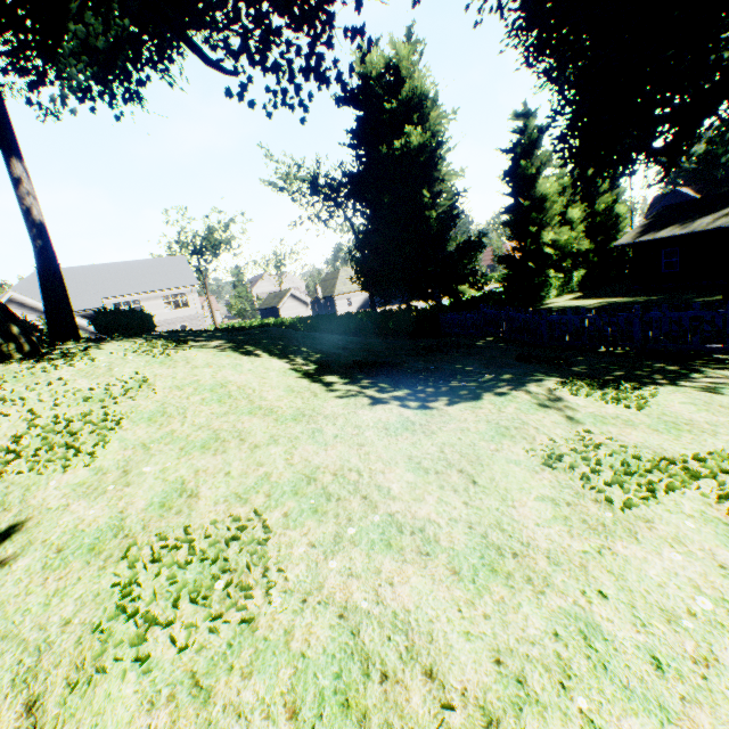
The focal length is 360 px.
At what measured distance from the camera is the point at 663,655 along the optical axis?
2.34 metres

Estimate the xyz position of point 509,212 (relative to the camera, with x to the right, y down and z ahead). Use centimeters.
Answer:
(1341, -1404, 3366)

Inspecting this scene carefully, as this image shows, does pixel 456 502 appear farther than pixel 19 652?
Yes

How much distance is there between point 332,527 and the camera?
11.6 feet

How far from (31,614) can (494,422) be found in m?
5.49

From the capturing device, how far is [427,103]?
30469 millimetres

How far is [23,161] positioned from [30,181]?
656 millimetres

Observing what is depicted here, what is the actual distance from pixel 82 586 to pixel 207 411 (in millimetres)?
3680

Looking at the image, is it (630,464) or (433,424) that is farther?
(433,424)

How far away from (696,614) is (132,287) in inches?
1988

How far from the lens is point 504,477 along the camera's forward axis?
4.25 m

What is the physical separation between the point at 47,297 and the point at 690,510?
17143 mm

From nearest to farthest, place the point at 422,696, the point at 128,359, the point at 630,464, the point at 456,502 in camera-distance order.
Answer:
the point at 422,696 < the point at 456,502 < the point at 630,464 < the point at 128,359

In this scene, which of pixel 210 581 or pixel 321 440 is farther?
pixel 321 440

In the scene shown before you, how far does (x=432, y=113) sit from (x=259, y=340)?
29924mm

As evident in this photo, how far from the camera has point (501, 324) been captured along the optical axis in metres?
14.7

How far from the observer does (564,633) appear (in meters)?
2.46

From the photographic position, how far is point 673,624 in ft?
8.25

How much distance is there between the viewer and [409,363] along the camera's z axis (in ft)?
32.3

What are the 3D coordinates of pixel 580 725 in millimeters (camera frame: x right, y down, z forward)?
(1195, 1996, 2018)

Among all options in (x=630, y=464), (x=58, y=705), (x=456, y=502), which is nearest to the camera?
(x=58, y=705)

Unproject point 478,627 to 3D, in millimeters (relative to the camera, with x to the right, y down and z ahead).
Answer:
(801, 1837, 2551)

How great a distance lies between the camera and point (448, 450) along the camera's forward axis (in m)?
4.91
